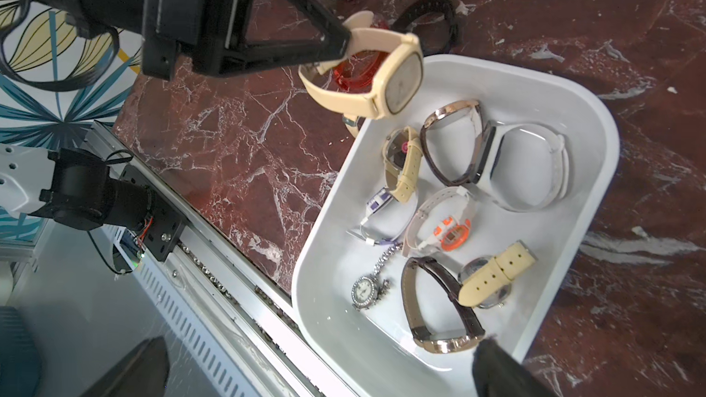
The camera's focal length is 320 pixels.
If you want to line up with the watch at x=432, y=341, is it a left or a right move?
Right
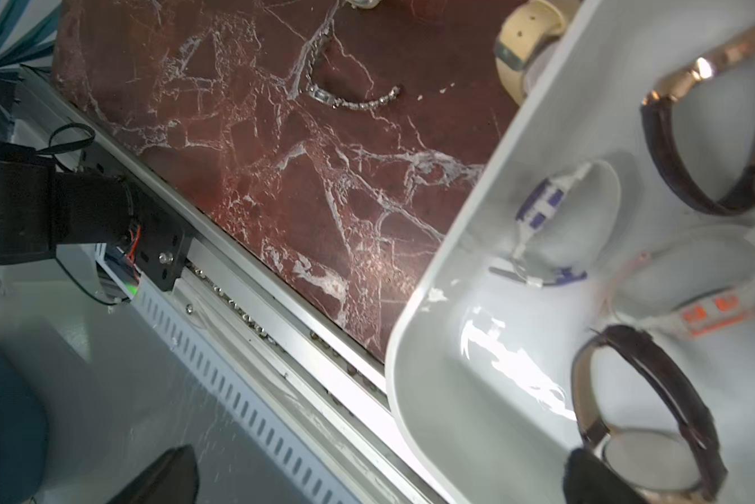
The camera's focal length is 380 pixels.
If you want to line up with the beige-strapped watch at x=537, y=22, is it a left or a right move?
Right
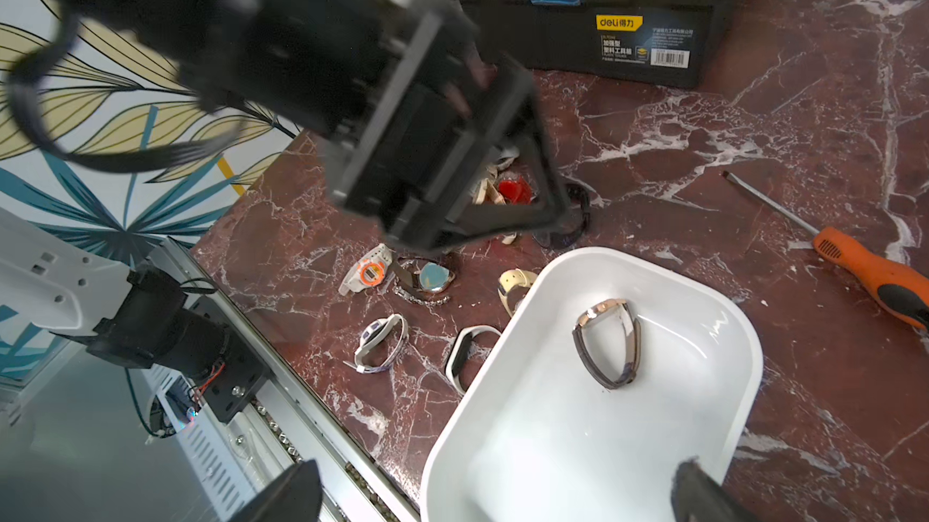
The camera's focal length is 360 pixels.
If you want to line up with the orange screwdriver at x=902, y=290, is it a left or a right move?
Right
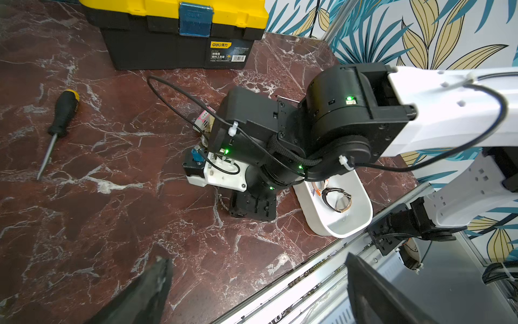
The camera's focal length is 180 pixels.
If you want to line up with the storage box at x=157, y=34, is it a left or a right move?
Left
